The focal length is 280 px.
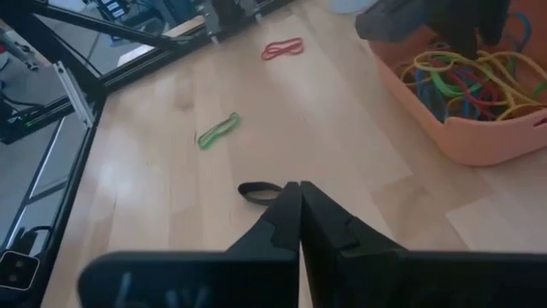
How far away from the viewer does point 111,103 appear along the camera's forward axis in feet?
2.064

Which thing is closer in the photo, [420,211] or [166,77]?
[420,211]

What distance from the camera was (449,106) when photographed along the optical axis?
0.892 ft

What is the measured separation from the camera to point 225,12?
0.589 m

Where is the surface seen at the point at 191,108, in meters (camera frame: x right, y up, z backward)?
(-0.143, 0.079, -0.495)

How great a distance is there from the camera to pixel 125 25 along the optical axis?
1.922 ft

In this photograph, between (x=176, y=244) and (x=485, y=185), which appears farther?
(x=176, y=244)

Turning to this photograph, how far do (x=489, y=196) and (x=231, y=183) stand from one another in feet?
0.870

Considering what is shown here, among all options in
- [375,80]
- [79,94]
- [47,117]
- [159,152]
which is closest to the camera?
[375,80]

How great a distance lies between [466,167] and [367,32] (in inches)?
6.16

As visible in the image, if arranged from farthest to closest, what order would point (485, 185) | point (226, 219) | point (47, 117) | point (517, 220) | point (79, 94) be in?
point (47, 117) > point (79, 94) > point (226, 219) > point (485, 185) > point (517, 220)

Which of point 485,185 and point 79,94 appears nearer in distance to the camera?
point 485,185

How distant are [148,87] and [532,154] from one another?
0.637 meters

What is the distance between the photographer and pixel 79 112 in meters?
0.596

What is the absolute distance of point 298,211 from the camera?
79 mm

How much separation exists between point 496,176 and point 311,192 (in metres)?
0.238

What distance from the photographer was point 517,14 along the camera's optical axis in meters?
0.278

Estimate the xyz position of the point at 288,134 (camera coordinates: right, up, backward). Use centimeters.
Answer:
(2.2, 2.4, -36.9)

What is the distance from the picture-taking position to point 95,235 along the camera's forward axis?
38.5 centimetres

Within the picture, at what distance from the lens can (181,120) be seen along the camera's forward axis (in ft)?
1.577

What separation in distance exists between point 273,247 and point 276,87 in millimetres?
400

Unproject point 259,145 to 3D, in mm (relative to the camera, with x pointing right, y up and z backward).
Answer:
(-16, 9, -375)

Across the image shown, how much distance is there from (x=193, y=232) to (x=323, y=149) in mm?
182
